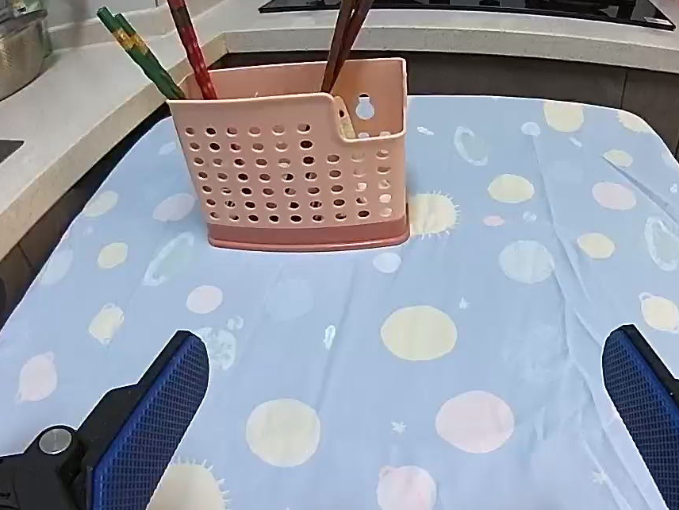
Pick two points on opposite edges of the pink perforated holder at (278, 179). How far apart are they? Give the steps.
Real span ≈ 15.7 cm
Edge pixels: (286, 64), (297, 250)
Span in pixels = √((297 − 286)² + (250 − 64)²) = 186 px
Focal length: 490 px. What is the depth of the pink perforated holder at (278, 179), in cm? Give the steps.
Depth = focal length × real span / span in pixels = 490 × 15.7 / 186 = 41.4 cm
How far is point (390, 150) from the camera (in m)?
0.37
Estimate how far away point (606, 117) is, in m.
0.58
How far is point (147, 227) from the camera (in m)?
0.44
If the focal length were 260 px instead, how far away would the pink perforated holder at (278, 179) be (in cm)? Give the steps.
Depth = focal length × real span / span in pixels = 260 × 15.7 / 186 = 21.9 cm
